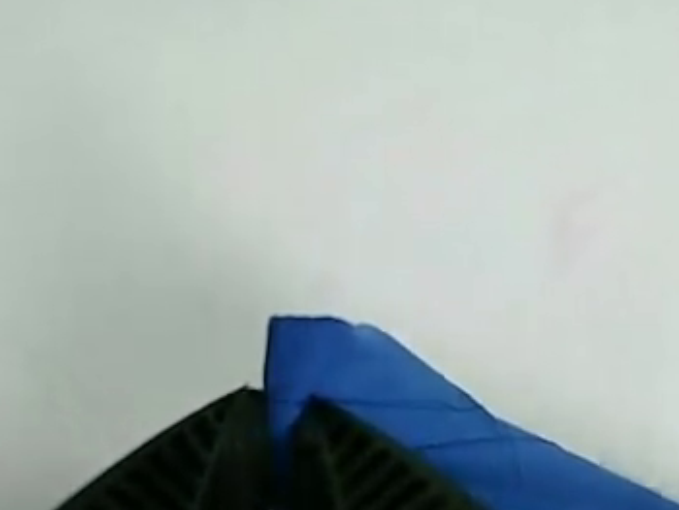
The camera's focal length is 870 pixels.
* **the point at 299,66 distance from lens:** 35.7 centimetres
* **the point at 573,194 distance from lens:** 31.6 centimetres
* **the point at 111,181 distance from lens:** 32.5 centimetres
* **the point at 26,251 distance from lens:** 30.8 centimetres
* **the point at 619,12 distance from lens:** 37.0 centimetres
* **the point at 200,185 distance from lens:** 32.4 centimetres
